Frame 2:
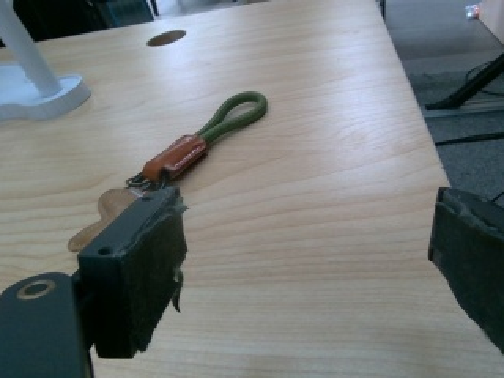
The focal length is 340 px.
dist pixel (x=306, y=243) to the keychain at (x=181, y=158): 9.4 centimeters
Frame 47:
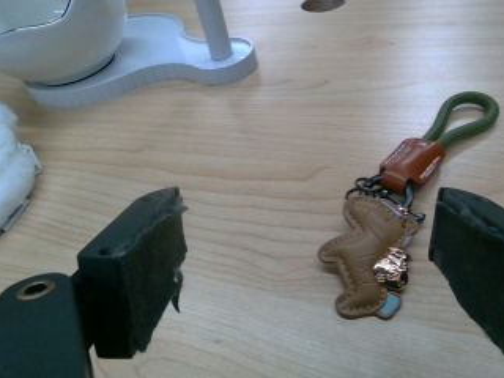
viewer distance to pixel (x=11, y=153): 24.2 centimeters
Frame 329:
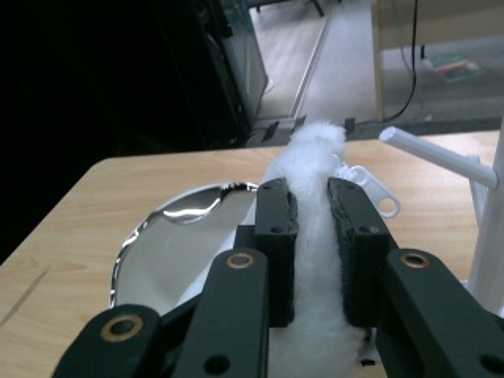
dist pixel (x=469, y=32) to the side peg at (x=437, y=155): 133.6 centimeters
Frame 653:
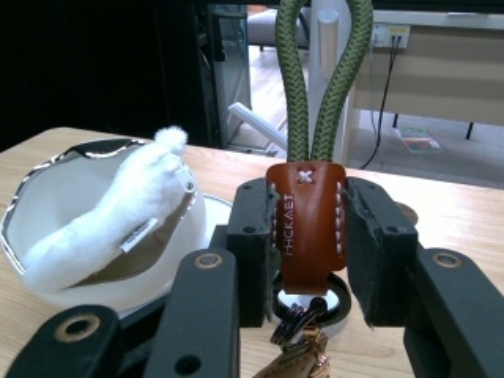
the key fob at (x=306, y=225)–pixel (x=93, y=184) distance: 25.6 centimeters
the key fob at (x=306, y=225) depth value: 8.5 centimeters
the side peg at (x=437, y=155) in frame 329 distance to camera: 12.8 centimeters
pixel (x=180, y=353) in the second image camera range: 14.8 centimeters
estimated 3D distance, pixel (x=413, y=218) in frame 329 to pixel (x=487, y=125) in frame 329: 126.3 centimeters
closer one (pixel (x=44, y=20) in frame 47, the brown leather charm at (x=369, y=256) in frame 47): the brown leather charm at (x=369, y=256) in frame 47
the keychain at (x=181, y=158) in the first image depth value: 20.6 centimeters
